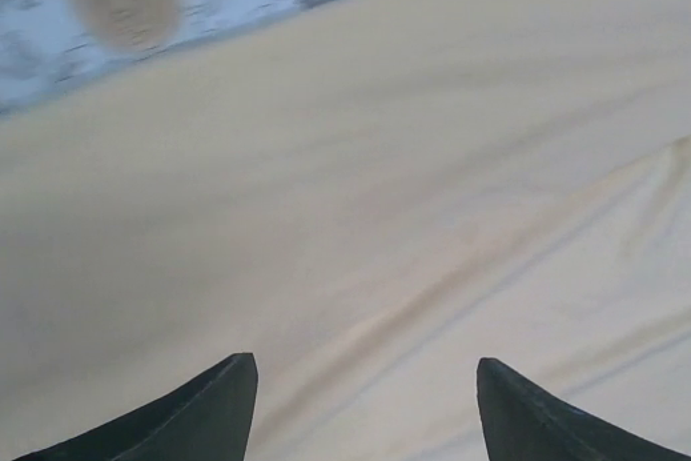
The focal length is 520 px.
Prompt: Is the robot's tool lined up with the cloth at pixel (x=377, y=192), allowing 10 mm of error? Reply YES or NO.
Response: NO

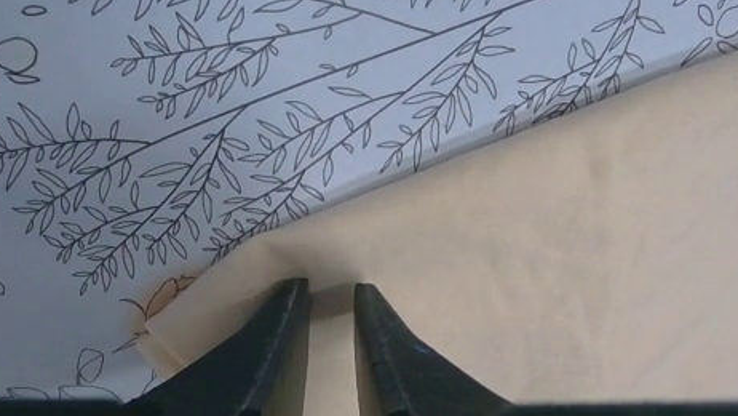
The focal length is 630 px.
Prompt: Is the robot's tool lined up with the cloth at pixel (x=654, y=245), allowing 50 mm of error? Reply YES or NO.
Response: NO

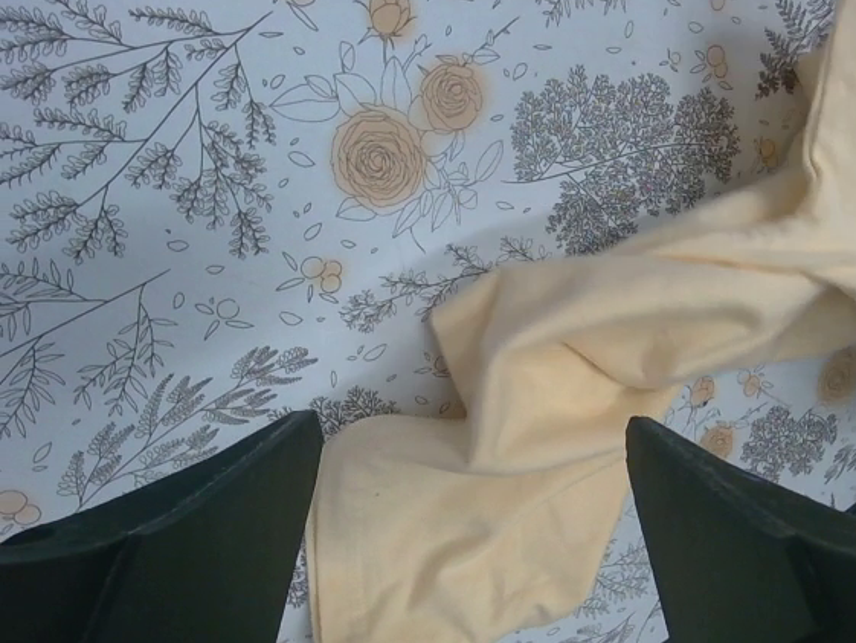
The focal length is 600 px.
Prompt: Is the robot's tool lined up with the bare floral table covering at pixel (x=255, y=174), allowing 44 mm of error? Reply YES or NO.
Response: NO

